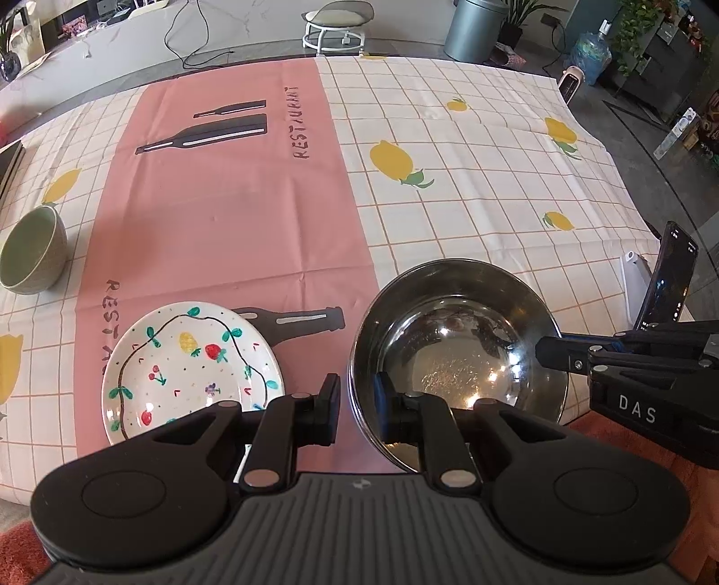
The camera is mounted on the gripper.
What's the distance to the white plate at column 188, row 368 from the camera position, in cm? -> 22.1
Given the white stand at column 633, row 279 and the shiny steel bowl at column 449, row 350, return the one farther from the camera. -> white stand
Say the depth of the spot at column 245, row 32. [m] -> 1.126
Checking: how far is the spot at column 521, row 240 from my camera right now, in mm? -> 337
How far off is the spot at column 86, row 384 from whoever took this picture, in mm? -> 218
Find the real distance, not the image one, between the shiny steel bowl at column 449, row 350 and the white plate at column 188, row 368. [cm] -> 18.2
